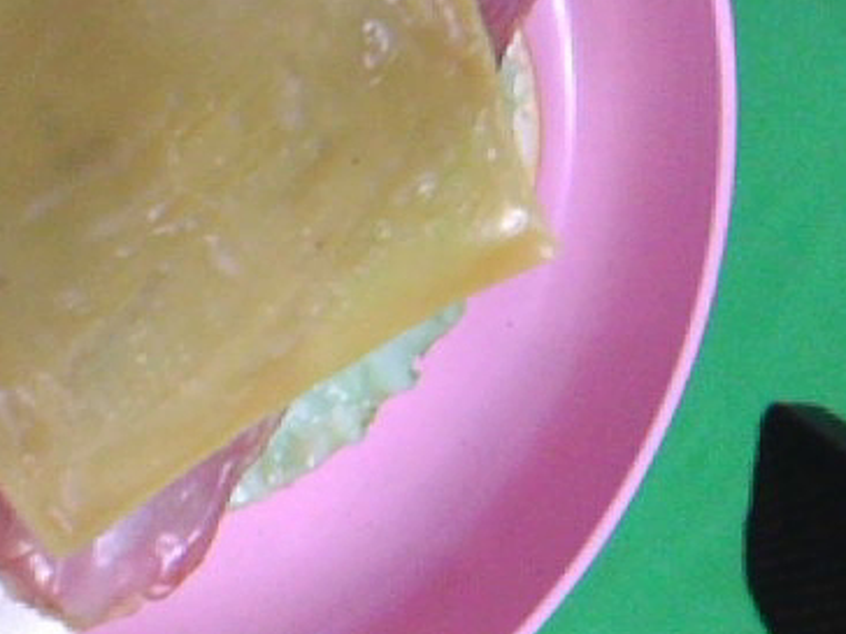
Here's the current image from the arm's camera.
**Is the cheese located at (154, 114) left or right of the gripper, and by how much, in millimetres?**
left 23

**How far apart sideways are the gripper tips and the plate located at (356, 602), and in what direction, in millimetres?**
right 6

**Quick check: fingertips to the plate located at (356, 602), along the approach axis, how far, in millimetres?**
61

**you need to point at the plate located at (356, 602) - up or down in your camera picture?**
down

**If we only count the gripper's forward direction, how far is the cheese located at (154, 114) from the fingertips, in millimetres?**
46

